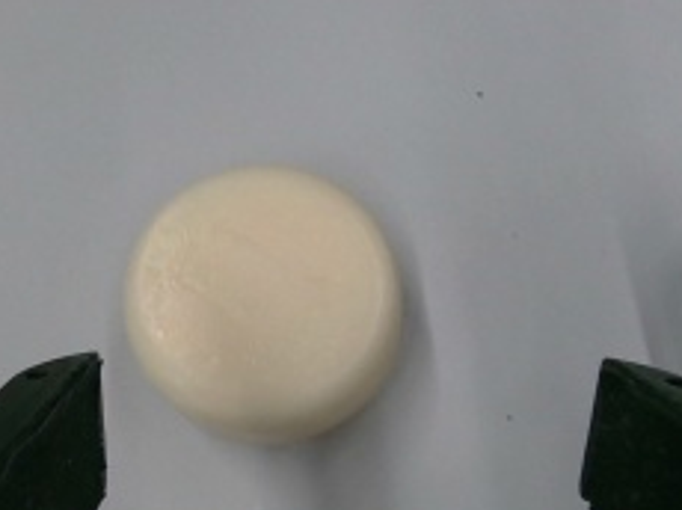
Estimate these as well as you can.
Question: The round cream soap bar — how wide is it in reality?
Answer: 61 mm.

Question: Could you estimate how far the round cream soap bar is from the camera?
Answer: 144 mm.

